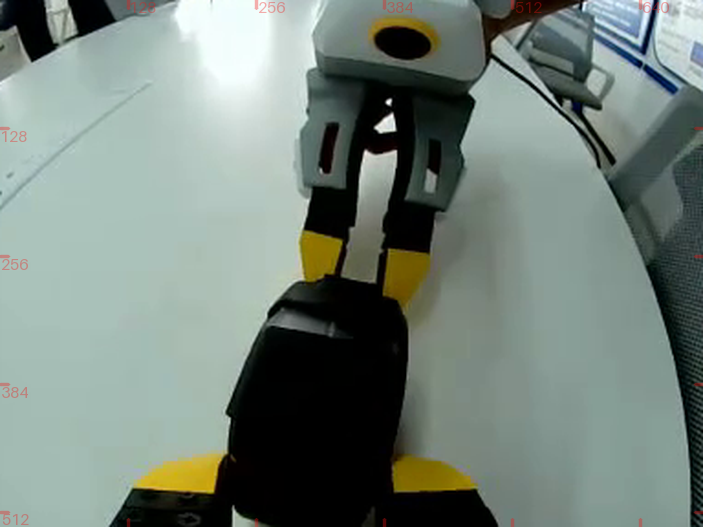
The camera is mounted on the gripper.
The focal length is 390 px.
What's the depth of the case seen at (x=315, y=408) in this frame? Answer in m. about 0.083 m
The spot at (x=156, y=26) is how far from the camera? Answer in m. about 0.774 m
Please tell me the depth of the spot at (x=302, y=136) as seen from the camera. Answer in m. about 0.183 m
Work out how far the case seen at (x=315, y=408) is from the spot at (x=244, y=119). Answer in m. about 0.350 m
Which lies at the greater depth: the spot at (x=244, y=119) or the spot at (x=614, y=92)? the spot at (x=614, y=92)
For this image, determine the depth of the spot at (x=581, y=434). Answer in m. about 0.174 m
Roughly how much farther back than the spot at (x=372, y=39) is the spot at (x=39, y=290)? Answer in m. about 0.062 m
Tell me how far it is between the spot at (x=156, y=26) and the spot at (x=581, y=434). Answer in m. about 1.129 m
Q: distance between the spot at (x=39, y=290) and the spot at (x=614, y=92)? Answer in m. about 3.061 m
